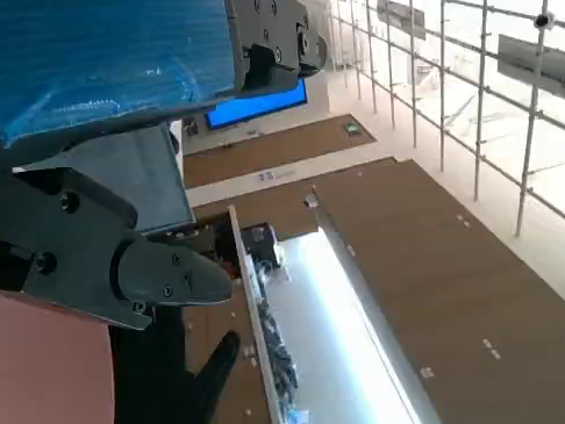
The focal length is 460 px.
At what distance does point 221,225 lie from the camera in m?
3.57

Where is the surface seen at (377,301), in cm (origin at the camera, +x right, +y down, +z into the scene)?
(54.1, 51.4, 268.8)

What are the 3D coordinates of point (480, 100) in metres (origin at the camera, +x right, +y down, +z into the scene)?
(1.538, -0.872, 3.630)

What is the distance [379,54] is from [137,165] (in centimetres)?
427.2

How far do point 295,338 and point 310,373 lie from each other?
244 millimetres

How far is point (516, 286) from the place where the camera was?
2.64 meters

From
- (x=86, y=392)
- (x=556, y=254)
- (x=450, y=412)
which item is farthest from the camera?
(x=556, y=254)

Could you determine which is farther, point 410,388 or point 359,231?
point 359,231

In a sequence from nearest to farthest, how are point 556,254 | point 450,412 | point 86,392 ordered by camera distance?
point 86,392 → point 450,412 → point 556,254

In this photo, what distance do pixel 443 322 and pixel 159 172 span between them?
1.96 m

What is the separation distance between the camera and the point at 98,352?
0.31m

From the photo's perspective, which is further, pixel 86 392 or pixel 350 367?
pixel 350 367

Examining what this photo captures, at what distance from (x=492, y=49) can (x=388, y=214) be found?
4.742ft

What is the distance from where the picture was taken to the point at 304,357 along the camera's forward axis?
261.2 centimetres

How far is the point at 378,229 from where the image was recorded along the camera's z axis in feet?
10.52

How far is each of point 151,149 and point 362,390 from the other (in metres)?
1.89

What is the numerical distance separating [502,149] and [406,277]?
56.58 inches

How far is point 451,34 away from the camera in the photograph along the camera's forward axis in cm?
381.1

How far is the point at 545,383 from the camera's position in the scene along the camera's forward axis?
2.15 meters

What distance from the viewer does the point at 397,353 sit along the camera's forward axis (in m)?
2.44

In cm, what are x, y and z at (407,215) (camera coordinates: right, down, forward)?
(87.7, 2.2, 329.6)

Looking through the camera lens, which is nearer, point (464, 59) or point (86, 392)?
point (86, 392)

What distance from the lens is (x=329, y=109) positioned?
16.487 ft
